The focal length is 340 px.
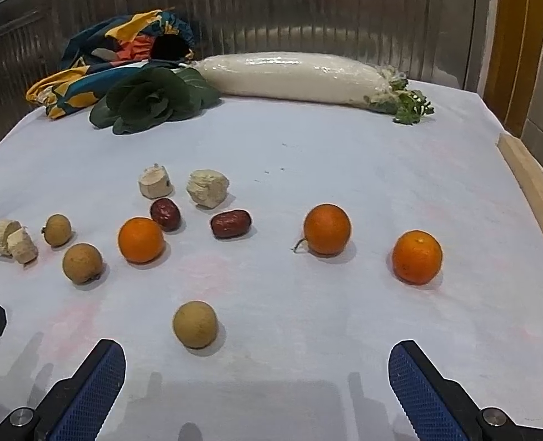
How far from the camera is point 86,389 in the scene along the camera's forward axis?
2.94 inches

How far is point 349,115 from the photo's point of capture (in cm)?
42.3

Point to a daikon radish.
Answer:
[293, 77]

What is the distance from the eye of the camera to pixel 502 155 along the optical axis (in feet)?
1.181

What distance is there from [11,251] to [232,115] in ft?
1.003

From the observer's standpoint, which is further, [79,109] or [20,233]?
[79,109]

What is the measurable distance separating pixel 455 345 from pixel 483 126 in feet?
1.299

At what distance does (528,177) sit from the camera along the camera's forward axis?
0.289 metres

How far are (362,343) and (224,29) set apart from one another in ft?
2.106

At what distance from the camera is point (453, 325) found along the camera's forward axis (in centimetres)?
18.0

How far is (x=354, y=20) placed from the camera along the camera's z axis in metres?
0.564

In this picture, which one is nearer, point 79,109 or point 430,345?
point 430,345

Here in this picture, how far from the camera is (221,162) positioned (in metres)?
0.330

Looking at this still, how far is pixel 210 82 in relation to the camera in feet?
1.544

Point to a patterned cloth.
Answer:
[115,60]

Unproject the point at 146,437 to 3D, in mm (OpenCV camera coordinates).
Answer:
(-59, 103, 132)

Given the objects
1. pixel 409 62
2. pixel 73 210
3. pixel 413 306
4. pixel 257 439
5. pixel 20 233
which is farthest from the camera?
pixel 409 62

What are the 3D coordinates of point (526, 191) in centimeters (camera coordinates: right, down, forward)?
(27.1, -3.8, 29.1)

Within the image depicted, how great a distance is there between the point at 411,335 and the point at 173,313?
0.460 ft
